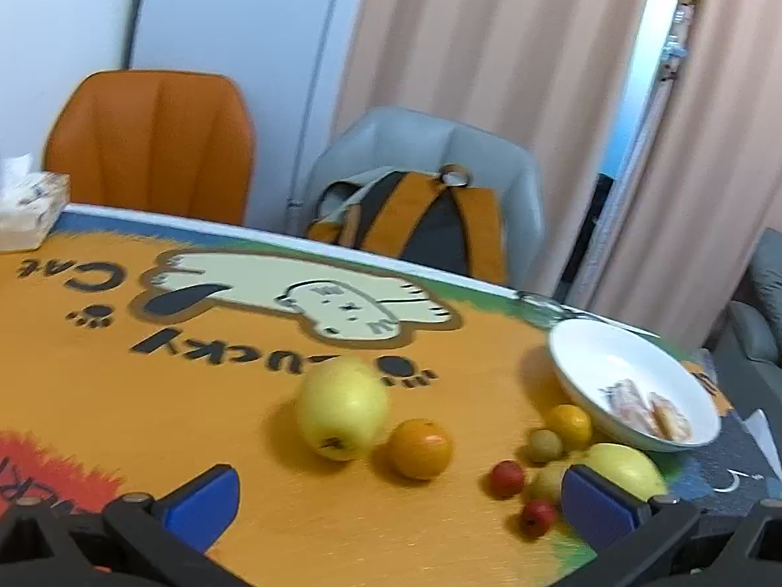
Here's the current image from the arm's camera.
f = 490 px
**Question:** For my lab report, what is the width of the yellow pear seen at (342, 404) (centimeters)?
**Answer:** I'd say 5.6 cm.

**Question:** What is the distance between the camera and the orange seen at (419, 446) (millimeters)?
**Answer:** It's about 313 mm away.

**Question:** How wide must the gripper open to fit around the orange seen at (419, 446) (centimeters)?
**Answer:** About 4.3 cm, judging by the image.

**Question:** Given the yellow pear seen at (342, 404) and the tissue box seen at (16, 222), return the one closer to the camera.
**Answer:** That's the yellow pear.

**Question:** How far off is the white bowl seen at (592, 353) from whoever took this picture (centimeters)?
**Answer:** Looks like 51.6 cm.

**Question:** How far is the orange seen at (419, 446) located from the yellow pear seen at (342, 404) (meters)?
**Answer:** Straight line: 0.058 m.

